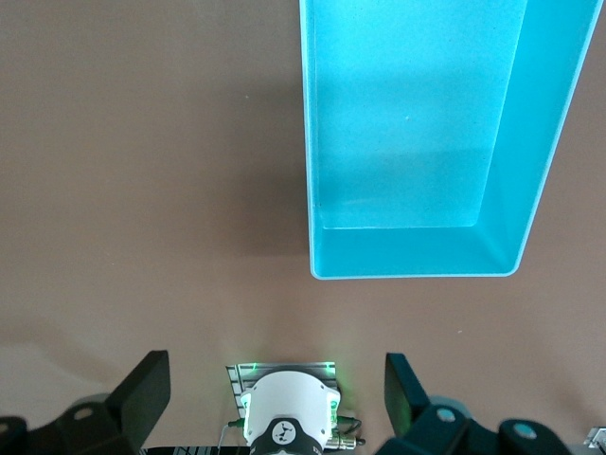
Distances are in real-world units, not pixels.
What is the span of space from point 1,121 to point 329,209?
16.72 inches

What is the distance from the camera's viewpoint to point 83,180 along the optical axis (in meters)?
0.487

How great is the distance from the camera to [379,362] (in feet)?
2.142

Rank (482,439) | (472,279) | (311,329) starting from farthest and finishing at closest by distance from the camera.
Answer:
(311,329)
(472,279)
(482,439)

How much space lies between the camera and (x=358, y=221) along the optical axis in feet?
1.667

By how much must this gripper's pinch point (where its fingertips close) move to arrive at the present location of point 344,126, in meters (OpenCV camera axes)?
(0.058, -0.183, 0.278)

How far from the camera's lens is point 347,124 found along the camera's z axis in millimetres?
441

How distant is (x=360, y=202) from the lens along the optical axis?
493mm

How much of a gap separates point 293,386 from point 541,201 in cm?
48.1

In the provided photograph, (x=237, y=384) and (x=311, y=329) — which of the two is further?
(x=237, y=384)

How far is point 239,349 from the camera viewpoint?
2.115 ft

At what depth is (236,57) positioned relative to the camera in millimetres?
407

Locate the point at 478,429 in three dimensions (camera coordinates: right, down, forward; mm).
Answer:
(51, 59, 106)

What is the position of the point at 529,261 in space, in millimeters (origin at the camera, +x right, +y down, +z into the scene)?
(330, 47, 535)

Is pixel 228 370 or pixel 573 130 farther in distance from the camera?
pixel 228 370

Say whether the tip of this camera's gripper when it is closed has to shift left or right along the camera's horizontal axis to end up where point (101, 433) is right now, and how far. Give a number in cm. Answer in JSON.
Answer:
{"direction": "left", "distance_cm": 4.4}

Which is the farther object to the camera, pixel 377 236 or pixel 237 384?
pixel 237 384

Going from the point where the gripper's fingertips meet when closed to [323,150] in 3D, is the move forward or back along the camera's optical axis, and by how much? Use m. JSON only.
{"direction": "forward", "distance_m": 0.294}

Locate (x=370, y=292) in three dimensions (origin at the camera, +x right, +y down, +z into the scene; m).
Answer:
(0.102, 0.099, 0.572)

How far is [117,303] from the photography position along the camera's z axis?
1.962ft

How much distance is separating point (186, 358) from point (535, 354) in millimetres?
618

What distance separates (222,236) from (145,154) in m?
0.150

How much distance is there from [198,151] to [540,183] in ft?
1.272

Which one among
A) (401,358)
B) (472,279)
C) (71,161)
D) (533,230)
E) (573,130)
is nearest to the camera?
(401,358)

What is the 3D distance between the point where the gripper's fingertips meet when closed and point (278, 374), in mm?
526

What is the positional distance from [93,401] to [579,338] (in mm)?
739

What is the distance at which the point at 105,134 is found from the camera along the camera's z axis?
45.5 centimetres
